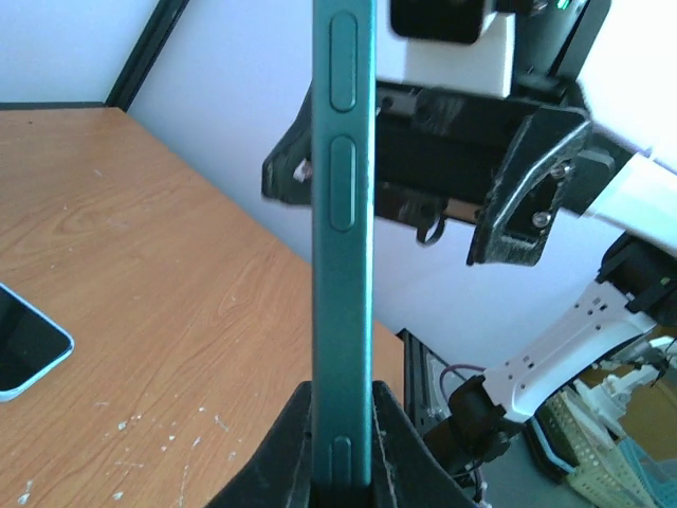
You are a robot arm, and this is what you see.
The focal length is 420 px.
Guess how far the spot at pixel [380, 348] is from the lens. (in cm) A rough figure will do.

75 cm

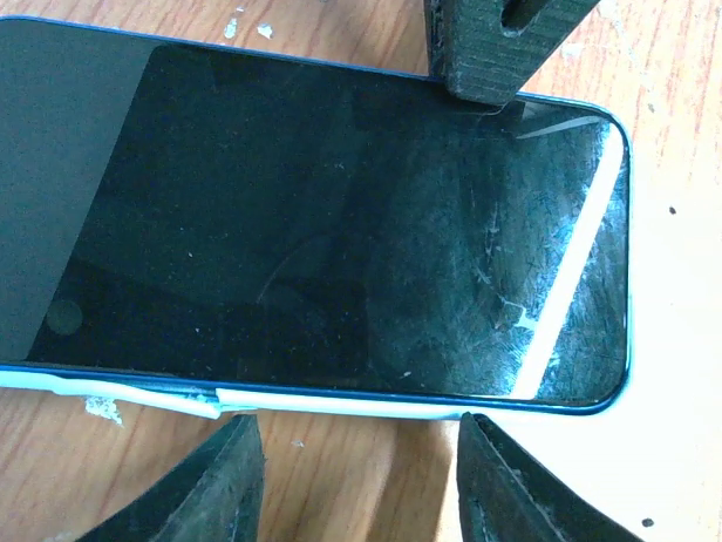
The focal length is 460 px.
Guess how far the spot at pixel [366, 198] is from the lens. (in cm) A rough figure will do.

10 cm

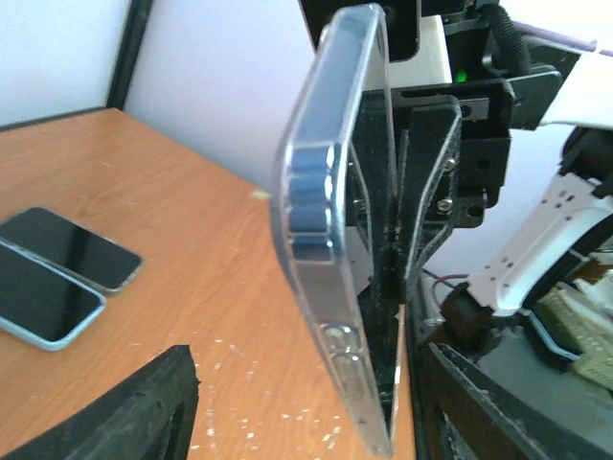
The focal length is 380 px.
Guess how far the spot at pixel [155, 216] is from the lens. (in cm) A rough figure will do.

57 cm

